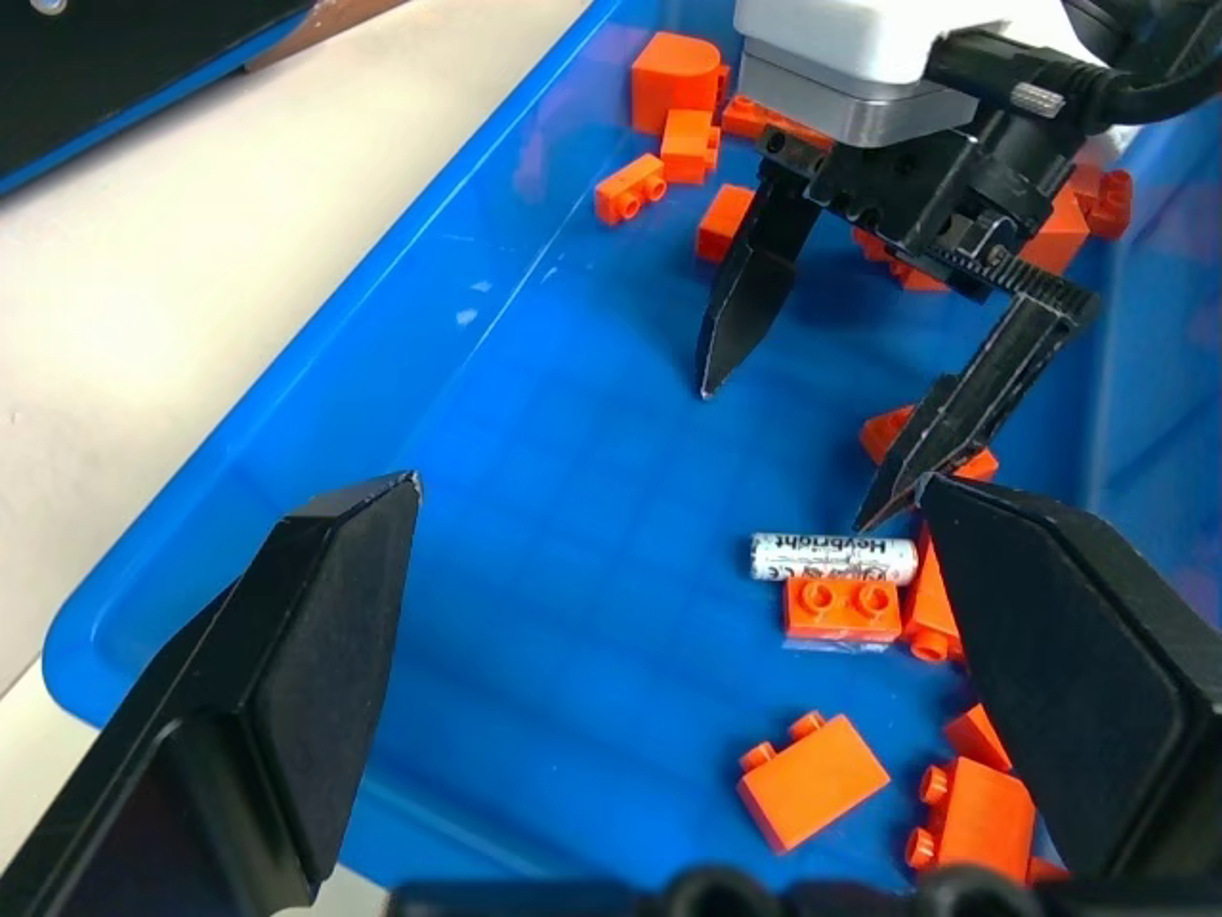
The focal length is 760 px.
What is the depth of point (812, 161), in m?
0.208
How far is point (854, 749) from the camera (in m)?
0.173
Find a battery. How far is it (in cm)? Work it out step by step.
Position in the image: (831, 558)
Opposite edges: (750, 555), (914, 561)
Span in pixels = √((914 − 750)² + (561 − 555)²) = 164 px
True span ≈ 4.2 cm
Distance from the camera = focal length × true span ÷ span in pixels = 760 × 4.2 ÷ 164 = 19.5 cm
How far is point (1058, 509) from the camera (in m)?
0.079
